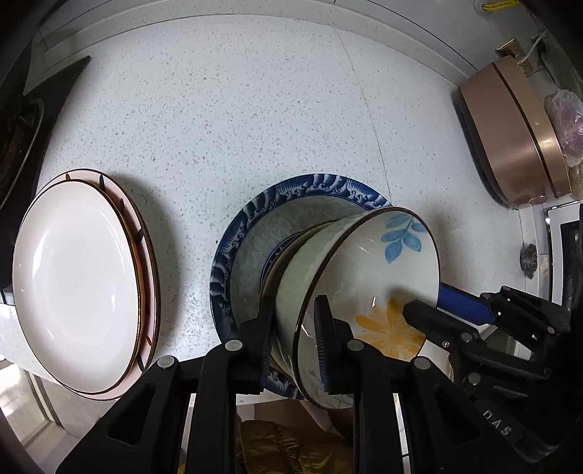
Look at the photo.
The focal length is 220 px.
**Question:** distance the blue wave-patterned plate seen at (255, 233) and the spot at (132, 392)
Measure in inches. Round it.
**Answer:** 5 inches.

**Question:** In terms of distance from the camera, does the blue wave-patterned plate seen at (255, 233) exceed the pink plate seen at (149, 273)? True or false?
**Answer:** True.

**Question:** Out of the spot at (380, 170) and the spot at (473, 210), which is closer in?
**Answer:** The spot at (380, 170).

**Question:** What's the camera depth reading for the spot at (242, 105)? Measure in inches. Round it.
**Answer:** 8 inches.

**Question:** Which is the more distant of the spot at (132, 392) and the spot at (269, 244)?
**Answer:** The spot at (269, 244).

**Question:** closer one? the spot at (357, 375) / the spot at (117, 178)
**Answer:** The spot at (357, 375).

